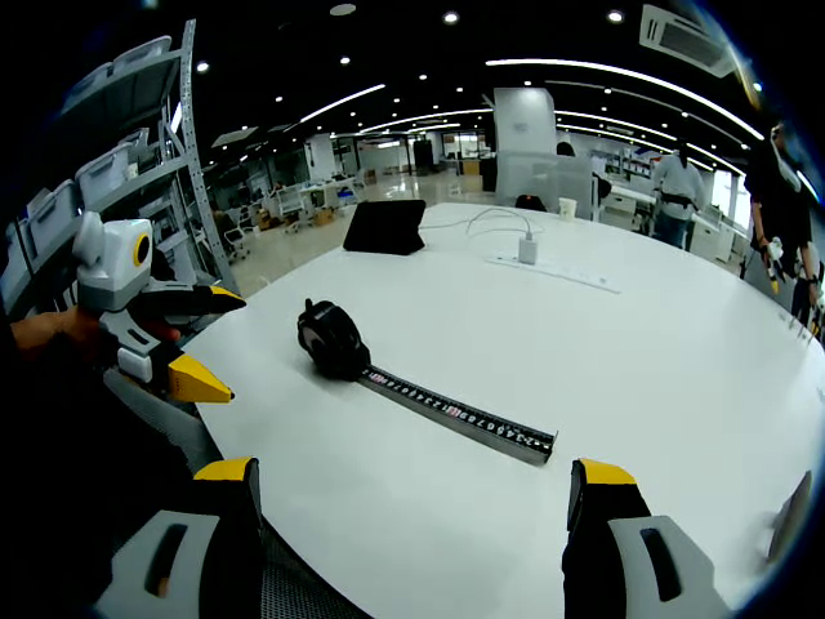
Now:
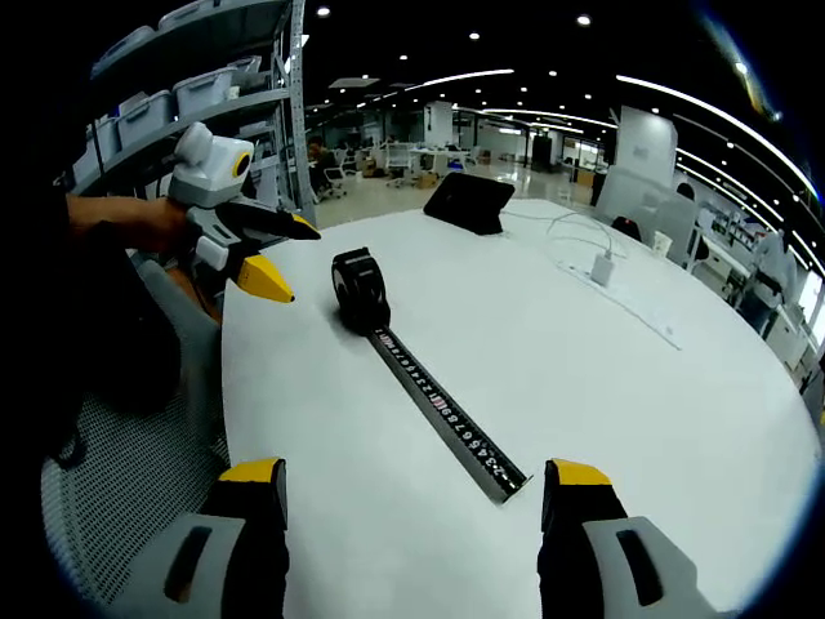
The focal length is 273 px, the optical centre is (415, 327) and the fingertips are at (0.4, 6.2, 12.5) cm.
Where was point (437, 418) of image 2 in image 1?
[458, 424]
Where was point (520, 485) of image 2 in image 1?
[551, 443]
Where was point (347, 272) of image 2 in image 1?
[320, 326]
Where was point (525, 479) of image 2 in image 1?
[552, 437]
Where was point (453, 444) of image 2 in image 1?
[480, 437]
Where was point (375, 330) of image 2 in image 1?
[362, 372]
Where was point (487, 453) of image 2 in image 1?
[514, 432]
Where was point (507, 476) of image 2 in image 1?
[539, 441]
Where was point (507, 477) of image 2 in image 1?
[539, 442]
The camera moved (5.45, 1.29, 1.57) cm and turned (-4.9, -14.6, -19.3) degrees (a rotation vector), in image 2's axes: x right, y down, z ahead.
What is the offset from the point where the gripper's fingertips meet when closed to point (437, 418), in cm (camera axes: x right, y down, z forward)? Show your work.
Match in image 1: (458, 424)
Lens distortion: small
Without the rotation = (458, 424) rotated by (4.9, 14.6, 19.3) degrees = (497, 424)
Shift in x = 497 - 437 = 60 px
Pixels from centre = 497 - 415 = 82 px
Depth = (focal length · move right - pixels from centre · move ahead) / shift = (273 · 5.45 - 82 · 1.57) / 60 = (1487.85 - 128.74) / 60 = 1359.11 / 60 = 22.7 cm
Right of the camera ≈ 1.9 cm
Down from the camera ≈ 7.8 cm
From the fingertips = (right, down, depth) - fingertips = (1.9, 7.8, 22.7) - (0.4, 6.2, 12.5) = (1.5, 1.6, 10.2) cm
Between the fingers? no
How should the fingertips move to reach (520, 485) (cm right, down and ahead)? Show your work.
Match in image 1: (551, 443)
Lens distortion: large, but it mostly cancels out here
Without the rotation = (551, 443) rotated by (4.9, 14.6, 19.3) degrees = (591, 487)
Shift in x = 591 - 520 = 71 px
Pixels from centre = 591 - 415 = 176 px
Depth = (focal length · move right - pixels from centre · move ahead) / shift = (273 · 5.45 - 176 · 1.57) / 71 = (1487.85 - 276.32) / 71 = 1211.53 / 71 = 17.1 cm
Right of the camera ≈ 7.8 cm
Down from the camera ≈ 11.9 cm
From the fingertips = (right, down, depth) - fingertips = (7.8, 11.9, 17.1) - (0.4, 6.2, 12.5) = (7.4, 5.7, 4.6) cm
Between the fingers? no
